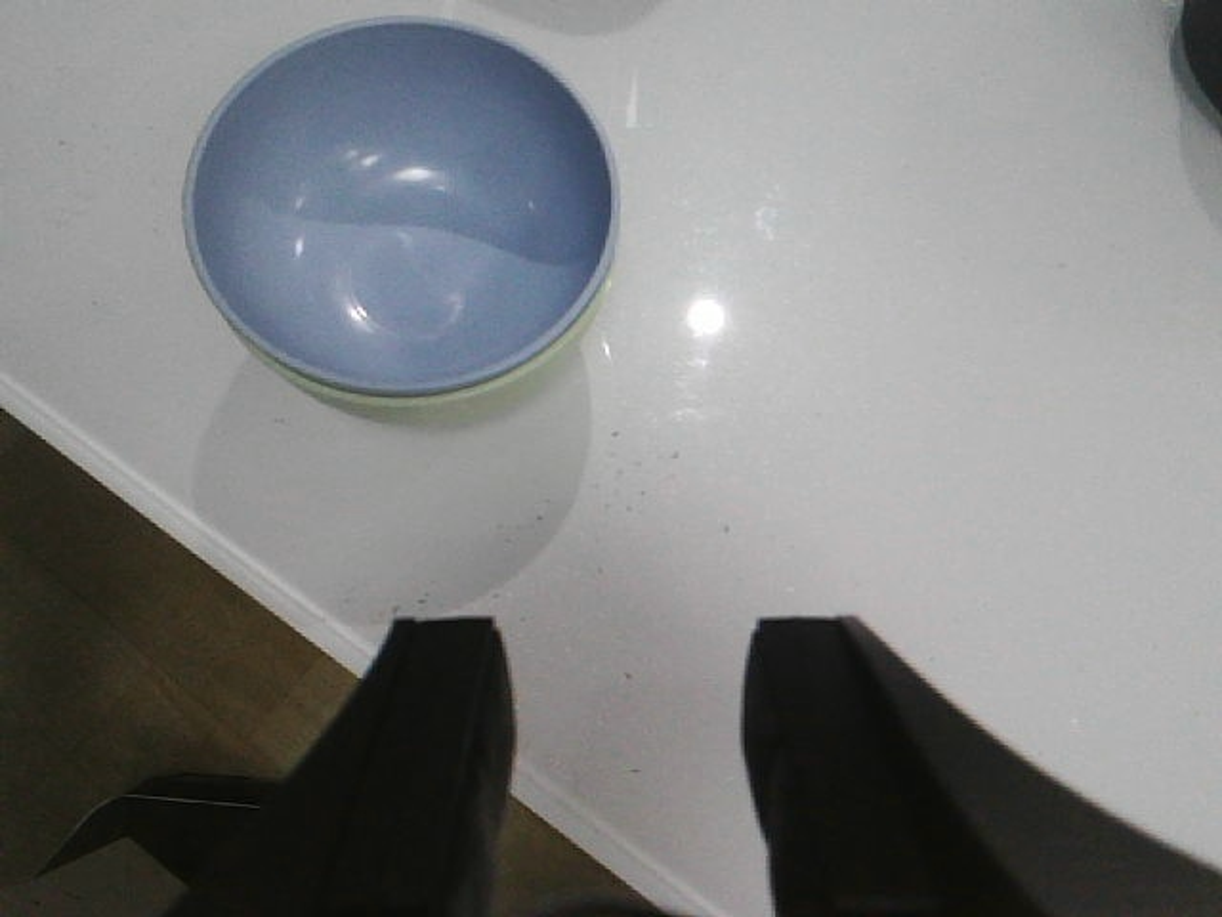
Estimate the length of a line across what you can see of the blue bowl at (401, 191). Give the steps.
True size ≈ 13.4 cm
Opposite edges: (184, 208), (615, 208)
Size in pixels = 615 - 184 = 431 px
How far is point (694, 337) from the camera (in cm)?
36.4
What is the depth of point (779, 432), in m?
0.347
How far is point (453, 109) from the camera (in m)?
0.342
